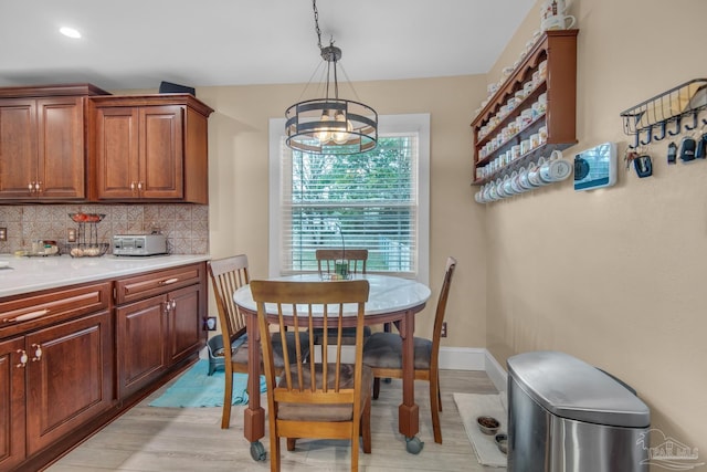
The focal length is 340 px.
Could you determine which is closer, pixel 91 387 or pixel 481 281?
pixel 91 387

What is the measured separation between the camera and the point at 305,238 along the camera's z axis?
3.03 m

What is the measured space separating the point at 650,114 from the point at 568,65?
1.97ft

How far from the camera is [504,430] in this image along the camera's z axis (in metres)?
1.95

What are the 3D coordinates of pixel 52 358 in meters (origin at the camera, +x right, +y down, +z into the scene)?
(-1.47, 0.60, 1.67)

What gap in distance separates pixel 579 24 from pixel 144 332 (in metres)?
2.98

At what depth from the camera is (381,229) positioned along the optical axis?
116 inches

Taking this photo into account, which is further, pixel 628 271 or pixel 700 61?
pixel 628 271

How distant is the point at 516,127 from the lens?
1.93m

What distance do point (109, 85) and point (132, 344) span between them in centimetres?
234

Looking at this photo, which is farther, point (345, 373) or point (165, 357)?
point (165, 357)

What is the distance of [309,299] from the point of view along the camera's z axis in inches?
50.8

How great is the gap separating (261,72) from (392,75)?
3.54 ft

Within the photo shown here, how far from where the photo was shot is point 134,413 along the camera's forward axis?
2176 millimetres

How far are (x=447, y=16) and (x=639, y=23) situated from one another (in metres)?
1.15

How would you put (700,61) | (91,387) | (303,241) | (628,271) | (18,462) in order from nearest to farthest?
(700,61)
(628,271)
(18,462)
(91,387)
(303,241)

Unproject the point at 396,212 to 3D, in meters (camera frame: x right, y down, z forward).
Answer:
(0.36, -0.20, 2.94)

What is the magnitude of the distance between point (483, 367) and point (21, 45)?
13.7 ft

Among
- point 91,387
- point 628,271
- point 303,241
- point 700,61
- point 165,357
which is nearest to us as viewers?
point 700,61

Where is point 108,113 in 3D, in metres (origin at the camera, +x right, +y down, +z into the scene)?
(-1.96, -0.98, 2.75)

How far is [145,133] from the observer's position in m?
2.76

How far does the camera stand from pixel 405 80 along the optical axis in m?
2.89

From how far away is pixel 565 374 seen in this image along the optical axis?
1.14 metres
